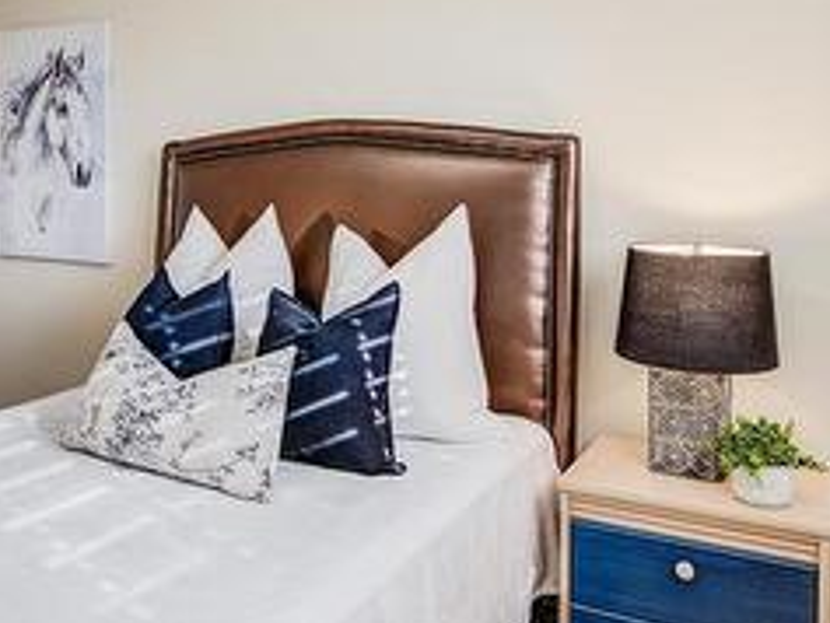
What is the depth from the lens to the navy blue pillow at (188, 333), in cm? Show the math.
Edges: (133, 332), (231, 293)
Physical size across the line of sight ≈ 27.8 cm
Size in the image = sqrt((231 - 133)^2 + (332 - 293)^2) = 105 px
Focal length ≈ 900 px
Distance = focal length * physical size / size in the image = 900 * 27.8 / 105 = 238.3 cm
